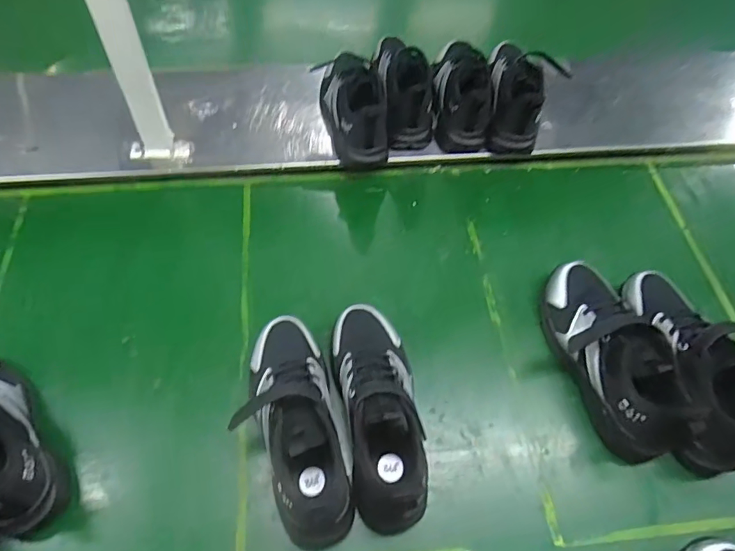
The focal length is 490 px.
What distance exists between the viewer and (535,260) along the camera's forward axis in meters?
0.72

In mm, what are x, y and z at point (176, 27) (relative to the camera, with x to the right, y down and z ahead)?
(-804, -1040, 1998)

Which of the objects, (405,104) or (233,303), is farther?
(405,104)

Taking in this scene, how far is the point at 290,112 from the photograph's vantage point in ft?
2.66

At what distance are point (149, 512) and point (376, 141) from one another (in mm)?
561

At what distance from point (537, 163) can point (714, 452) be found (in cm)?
47.0

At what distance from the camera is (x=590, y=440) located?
24.01 inches

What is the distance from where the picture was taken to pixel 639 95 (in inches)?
33.57

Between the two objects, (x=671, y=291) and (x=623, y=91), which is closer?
(x=671, y=291)

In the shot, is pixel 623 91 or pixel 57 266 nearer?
pixel 57 266

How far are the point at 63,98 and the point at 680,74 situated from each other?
0.99 m

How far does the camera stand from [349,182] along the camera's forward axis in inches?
29.88

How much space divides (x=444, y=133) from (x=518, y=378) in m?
0.40

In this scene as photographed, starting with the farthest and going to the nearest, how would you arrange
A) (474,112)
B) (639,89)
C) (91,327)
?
1. (639,89)
2. (474,112)
3. (91,327)

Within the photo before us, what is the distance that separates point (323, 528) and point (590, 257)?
1.685 feet

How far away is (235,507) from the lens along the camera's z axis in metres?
0.52

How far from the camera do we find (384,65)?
789 mm

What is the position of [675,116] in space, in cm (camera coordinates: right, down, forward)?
(51.6, -26.8, 85.5)

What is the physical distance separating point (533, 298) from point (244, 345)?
39.6 centimetres

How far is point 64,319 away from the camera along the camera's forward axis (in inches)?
23.69

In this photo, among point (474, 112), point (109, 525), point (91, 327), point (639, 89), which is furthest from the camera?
point (639, 89)

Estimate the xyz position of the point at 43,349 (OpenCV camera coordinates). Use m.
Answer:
(-0.402, 0.093, 0.580)

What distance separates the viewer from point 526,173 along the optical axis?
805 millimetres
